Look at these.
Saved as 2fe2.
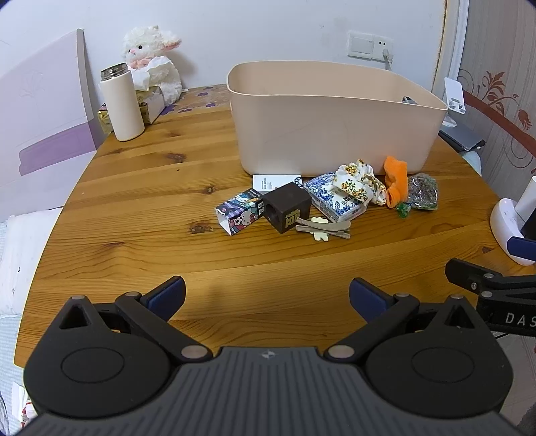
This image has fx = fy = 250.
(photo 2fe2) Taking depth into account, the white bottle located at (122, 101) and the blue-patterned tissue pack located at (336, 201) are 41.0 centimetres apart.
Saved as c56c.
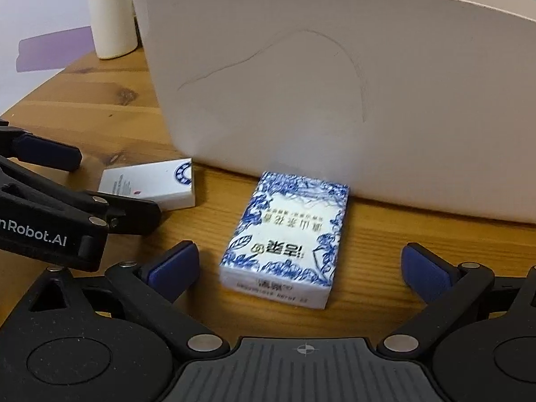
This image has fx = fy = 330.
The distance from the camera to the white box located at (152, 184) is 17.3 centimetres.
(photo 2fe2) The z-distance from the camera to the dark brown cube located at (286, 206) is 24.0 centimetres.
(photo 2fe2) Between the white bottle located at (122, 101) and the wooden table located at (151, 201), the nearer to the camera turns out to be the wooden table.
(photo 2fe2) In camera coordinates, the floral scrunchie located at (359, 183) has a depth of 24.1 centimetres.
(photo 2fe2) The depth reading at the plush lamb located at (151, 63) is 45.5 centimetres.
